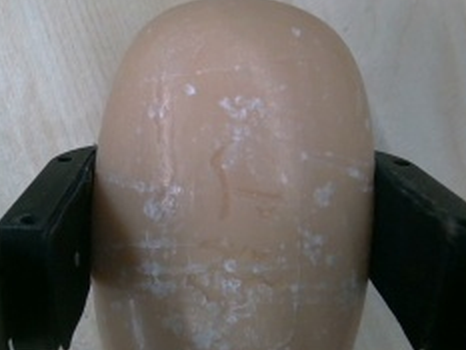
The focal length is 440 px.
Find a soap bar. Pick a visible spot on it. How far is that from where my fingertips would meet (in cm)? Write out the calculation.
Where the fingertips would meet: pixel (217, 169), depth ≈ 11.2 cm
Soap bar: pixel (233, 199), depth ≈ 7.1 cm
Ahead = object depth − fingertip depth = 7.1 − 11.2 = -4.1 cm
Right of the fingertips ≈ -0.1 cm
Down from the fingertips ≈ 0.2 cm
Total distance = √(ahead² + right² + down²) = √((-4.1)² + (-0.1)² + 0.2²) = 4.1 cm
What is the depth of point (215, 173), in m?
0.071
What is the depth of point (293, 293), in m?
0.072
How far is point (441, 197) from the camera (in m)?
0.073
